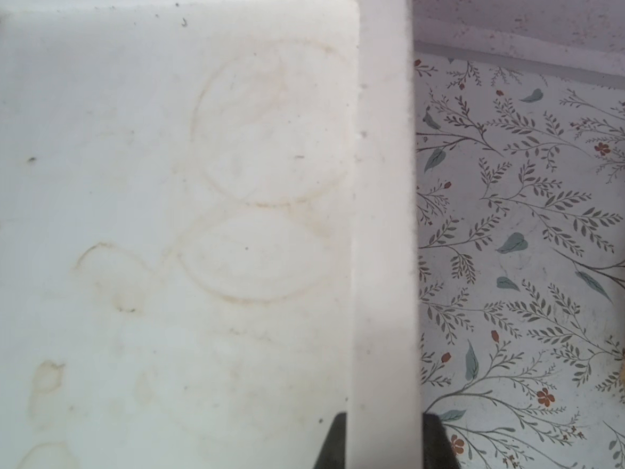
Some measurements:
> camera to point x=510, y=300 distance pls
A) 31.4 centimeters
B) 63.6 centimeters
A
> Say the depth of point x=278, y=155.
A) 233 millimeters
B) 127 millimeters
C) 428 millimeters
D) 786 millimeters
B
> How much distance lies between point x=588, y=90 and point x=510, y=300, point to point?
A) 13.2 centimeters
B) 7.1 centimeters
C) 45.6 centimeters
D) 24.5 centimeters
D
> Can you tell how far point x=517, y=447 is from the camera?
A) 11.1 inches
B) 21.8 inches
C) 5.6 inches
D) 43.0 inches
A
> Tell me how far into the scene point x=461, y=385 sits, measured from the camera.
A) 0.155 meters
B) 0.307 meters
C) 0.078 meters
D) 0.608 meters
B
